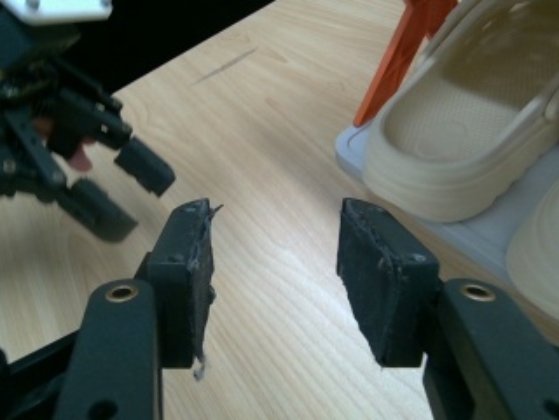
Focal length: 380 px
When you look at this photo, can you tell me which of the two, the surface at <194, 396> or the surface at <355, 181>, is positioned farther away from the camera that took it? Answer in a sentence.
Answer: I'd go with the surface at <355, 181>.
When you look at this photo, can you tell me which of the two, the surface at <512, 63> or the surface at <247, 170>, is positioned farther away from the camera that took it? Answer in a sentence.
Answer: I'd go with the surface at <247, 170>.
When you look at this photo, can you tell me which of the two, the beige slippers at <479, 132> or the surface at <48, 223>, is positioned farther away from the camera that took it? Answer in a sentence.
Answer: I'd go with the surface at <48, 223>.
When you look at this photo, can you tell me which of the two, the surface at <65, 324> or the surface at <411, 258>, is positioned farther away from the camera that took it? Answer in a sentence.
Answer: I'd go with the surface at <65, 324>.
